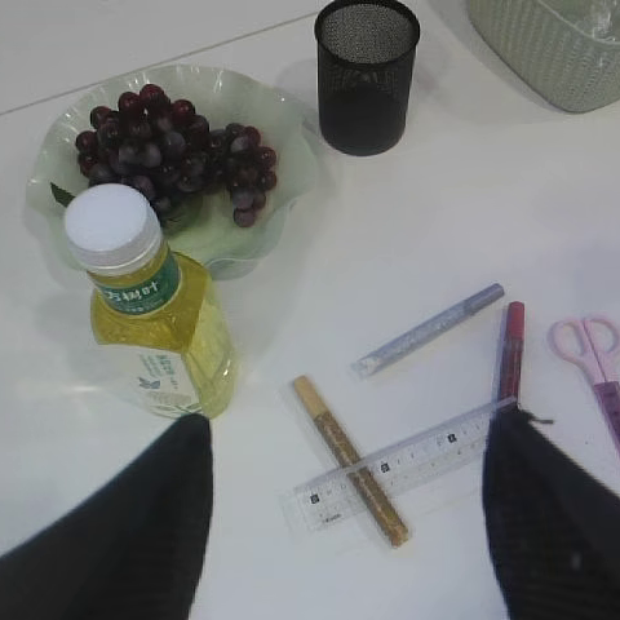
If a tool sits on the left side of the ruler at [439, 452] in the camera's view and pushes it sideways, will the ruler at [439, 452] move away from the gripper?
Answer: yes
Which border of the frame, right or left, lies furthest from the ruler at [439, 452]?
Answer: left
